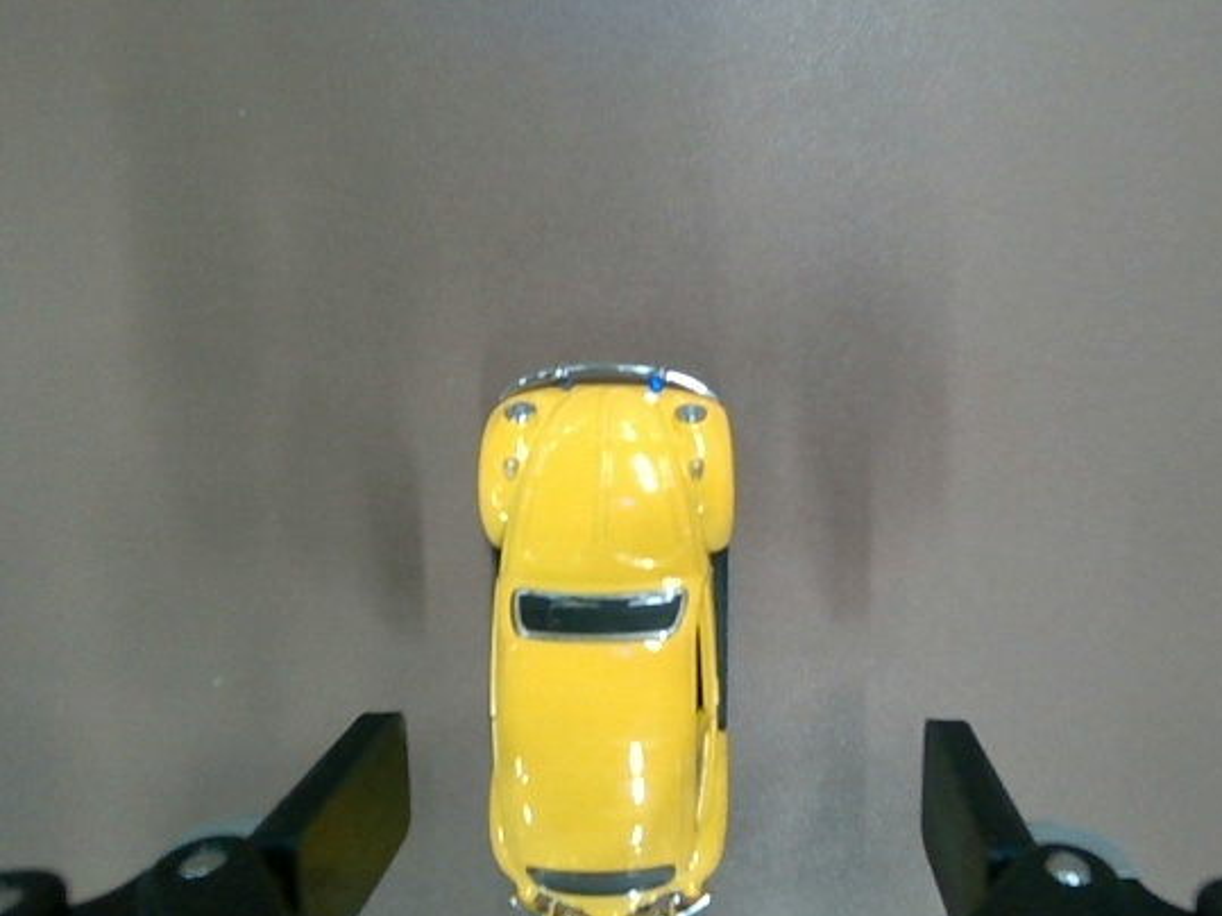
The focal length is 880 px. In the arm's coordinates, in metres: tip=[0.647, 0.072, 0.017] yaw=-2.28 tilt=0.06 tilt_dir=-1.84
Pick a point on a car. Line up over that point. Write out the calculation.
Car: pixel (606, 654)
Spot straight below the gripper: (673, 737)
Gap right in the picture ≈ -0.011 m
Gap up in the picture ≈ 0.022 m
Picture right, in the arm's axes = (cos(yaw), sin(yaw)) = (cos(-2.28), sin(-2.28)) = (-0.651, -0.759)
Picture up, in the arm's axes = (-sin(yaw), cos(yaw)) = (0.759, -0.651)
Move = gap right * picture right + gap up * picture up = -0.011 * (-0.651, -0.759) + 0.022 * (0.759, -0.651) = (0.024, -0.006) m
New position = tip + move = (0.647, 0.072) + (0.024, -0.006) = (0.671, 0.066) m
Length of the move = sqrt(0.024^2 + (-0.006)^2) = 0.025 m
Lined up before moving (within 0.02 m)? 0.025 >= 0.02, so no
